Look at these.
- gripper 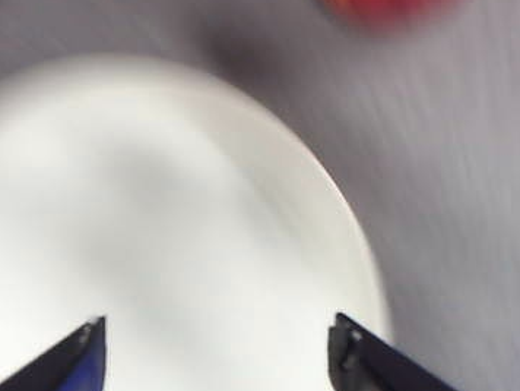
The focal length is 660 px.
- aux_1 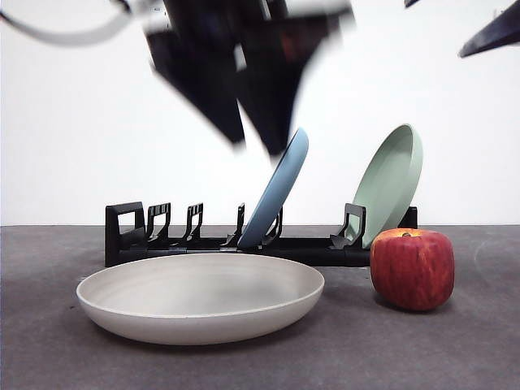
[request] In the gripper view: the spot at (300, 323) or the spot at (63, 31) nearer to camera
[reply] spot at (300, 323)
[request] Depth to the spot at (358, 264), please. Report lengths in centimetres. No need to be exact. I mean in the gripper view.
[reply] 25
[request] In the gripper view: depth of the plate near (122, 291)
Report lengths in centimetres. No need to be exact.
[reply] 27
